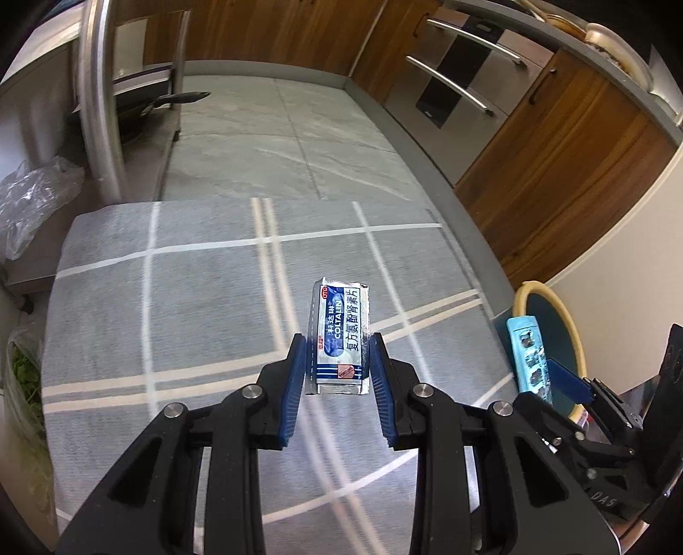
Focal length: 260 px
From the camera, how far is pixel 553,265 in millimeters? A rough figure will do. Just the number. 498
What is the true 3D distance from pixel 553,265 to pixel 396,468 in millimeters? A rough figure will do. Just the number. 621
How far is pixel 396,468 from me, looking through this camera in millimeters? A rough figure will do. Just the number. 182
i need the depth for pixel 228,426
In millimeters, please. A rough figure will do. Just the number. 61
